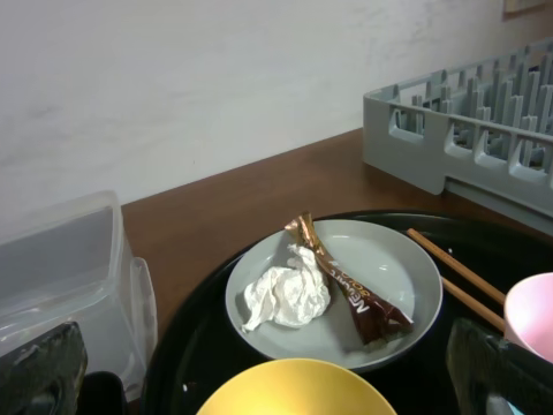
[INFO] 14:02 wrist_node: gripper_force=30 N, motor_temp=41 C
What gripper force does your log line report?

30 N

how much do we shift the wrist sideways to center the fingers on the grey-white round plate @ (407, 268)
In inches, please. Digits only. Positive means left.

-5.1

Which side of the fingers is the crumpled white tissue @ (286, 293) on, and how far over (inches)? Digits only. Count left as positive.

-0.6

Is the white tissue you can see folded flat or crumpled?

The white tissue is crumpled into a loose ball.

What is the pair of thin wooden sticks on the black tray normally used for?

Picking up food

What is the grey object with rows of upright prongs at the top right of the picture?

A dish rack

